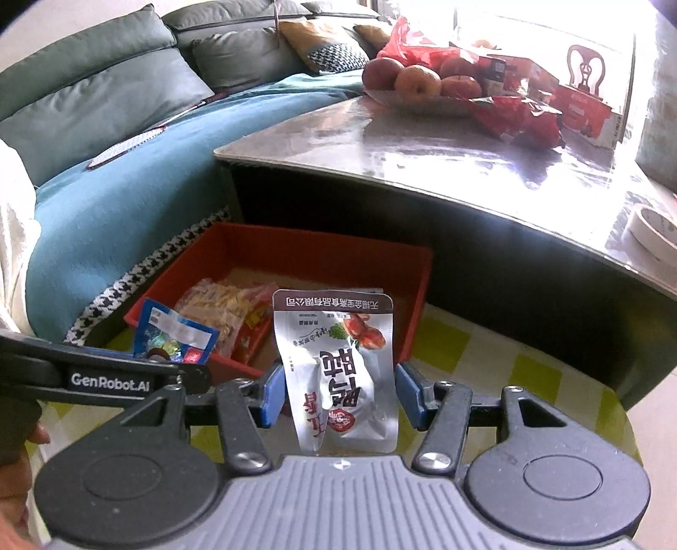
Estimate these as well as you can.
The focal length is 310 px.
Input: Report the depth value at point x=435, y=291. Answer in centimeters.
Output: ~33 cm
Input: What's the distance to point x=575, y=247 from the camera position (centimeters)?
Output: ~20 cm
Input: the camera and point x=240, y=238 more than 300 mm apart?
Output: Yes
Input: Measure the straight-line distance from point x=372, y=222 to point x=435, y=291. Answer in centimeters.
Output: ~10 cm
